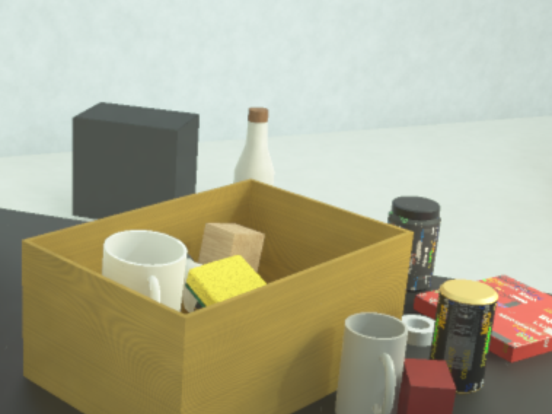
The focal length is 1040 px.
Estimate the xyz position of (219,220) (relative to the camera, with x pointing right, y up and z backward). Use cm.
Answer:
(-7.5, -1.8, -137.6)

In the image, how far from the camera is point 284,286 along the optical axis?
1.086 meters

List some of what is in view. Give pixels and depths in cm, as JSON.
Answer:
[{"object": "can", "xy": [463, 331], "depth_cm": 120.9}, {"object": "jar", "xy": [424, 239], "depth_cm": 149.0}, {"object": "block", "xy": [426, 401], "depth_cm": 111.1}]

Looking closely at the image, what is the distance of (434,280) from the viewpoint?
1569 mm

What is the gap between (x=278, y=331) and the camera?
110.0cm

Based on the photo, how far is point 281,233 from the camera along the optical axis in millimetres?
1388

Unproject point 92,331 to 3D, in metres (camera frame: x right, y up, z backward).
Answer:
(-0.193, -0.131, -1.080)

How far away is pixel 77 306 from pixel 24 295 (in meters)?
0.098

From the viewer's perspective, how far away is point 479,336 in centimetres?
121.4

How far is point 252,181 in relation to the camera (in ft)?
4.605

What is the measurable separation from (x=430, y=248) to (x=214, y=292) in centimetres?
44.8

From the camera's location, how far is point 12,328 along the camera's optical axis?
4.270 feet

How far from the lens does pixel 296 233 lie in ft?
4.497

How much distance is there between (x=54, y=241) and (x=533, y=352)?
0.623 meters
